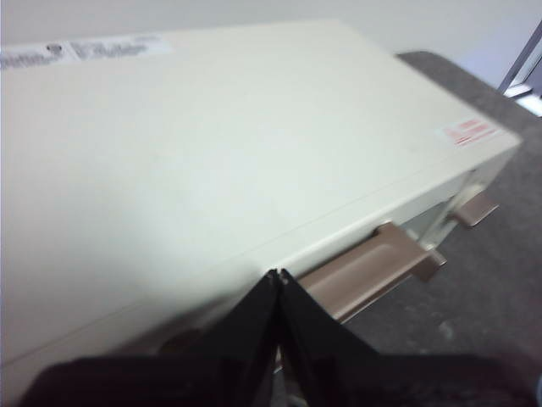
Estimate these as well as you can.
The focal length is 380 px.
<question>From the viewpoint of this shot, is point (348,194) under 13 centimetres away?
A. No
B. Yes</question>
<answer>A.</answer>
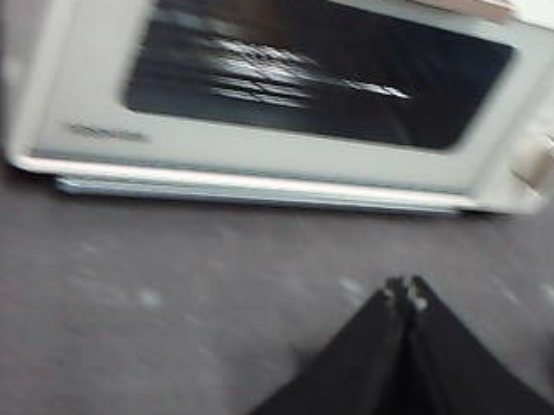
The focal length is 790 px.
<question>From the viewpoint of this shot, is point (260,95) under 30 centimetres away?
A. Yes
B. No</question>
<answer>B.</answer>
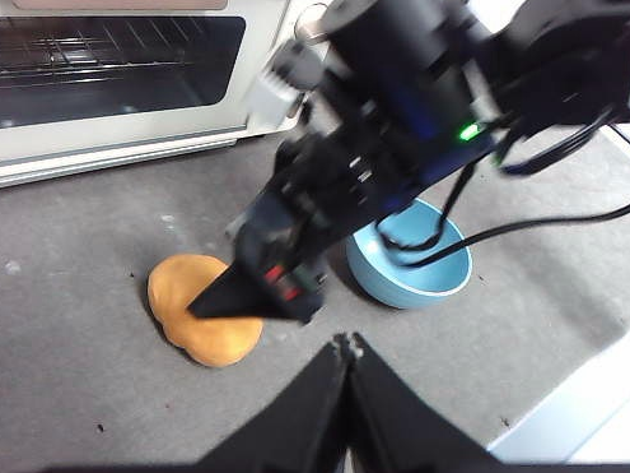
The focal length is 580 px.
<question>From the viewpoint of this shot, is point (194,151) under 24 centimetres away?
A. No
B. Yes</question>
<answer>A.</answer>
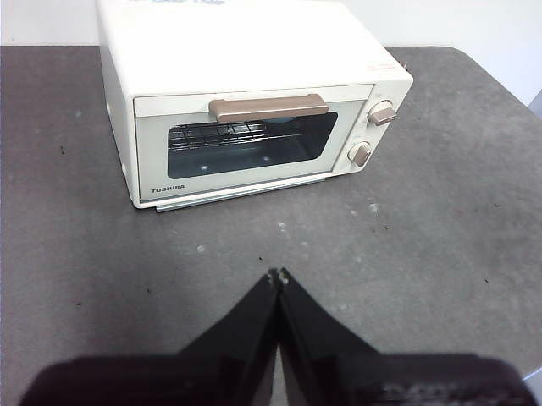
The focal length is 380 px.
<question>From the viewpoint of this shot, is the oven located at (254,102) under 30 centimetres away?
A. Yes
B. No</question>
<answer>B.</answer>
